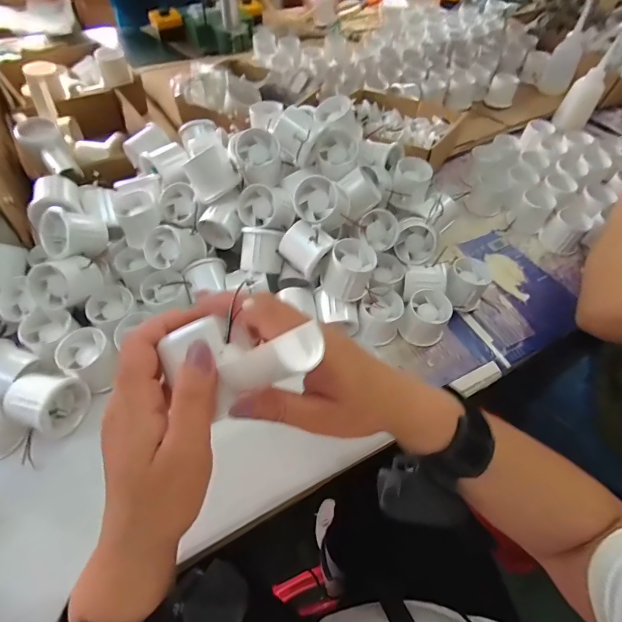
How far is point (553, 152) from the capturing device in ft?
2.20

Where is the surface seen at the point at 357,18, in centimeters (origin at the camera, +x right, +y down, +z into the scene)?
(14.6, -92.3, 116.9)

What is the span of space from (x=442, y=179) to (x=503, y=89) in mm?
312

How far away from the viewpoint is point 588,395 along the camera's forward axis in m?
0.57

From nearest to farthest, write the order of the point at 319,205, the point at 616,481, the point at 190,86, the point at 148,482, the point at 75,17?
the point at 148,482
the point at 319,205
the point at 616,481
the point at 190,86
the point at 75,17

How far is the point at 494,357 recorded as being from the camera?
466mm

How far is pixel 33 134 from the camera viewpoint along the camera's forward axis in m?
0.52

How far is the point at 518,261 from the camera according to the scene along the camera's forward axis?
56.6cm

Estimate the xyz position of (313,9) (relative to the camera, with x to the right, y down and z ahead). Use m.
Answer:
(0.005, -0.757, 0.931)

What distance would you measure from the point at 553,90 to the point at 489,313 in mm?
724

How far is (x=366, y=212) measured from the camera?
45.4 cm

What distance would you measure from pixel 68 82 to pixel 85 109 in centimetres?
10.1

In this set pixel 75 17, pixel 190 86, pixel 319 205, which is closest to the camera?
pixel 319 205

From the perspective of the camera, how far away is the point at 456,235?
605 millimetres

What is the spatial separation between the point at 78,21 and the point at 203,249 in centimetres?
217.1

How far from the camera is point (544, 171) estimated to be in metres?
0.63

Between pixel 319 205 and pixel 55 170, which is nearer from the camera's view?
pixel 319 205

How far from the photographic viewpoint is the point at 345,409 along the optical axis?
8.68 inches

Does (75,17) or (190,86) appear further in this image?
(75,17)

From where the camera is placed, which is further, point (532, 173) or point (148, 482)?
point (532, 173)

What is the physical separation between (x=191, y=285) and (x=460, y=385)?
34.8 centimetres

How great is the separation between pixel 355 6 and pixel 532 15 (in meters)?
0.52

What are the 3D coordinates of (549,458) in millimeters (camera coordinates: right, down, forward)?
(195, 121, 303)
